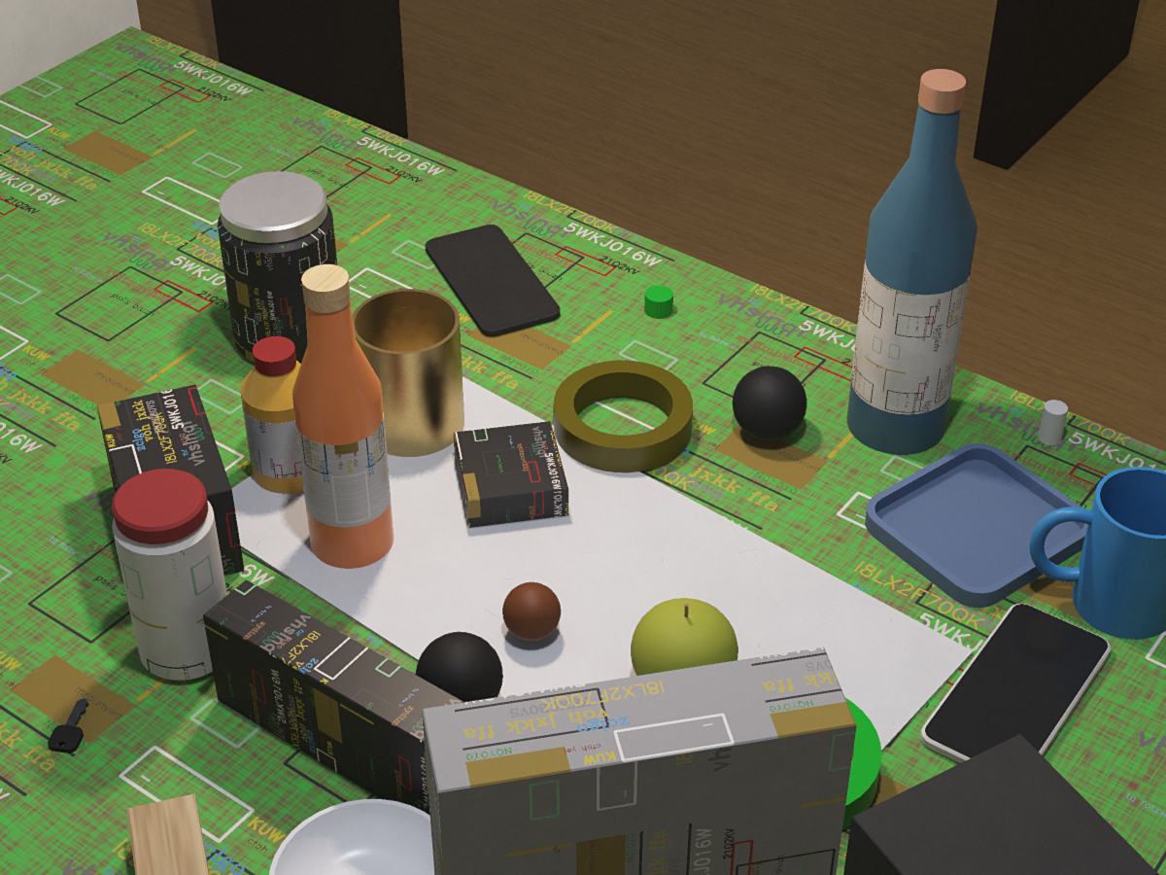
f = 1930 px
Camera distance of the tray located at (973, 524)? around 1.40m
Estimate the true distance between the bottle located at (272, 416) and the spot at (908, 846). around 0.55m
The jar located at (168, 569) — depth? around 1.22m
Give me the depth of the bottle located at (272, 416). around 1.38m
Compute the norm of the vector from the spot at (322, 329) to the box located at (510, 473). around 0.22m
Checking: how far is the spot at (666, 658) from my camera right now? around 1.23m
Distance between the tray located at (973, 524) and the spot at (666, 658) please around 0.30m
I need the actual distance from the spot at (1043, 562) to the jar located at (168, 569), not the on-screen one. around 0.59m
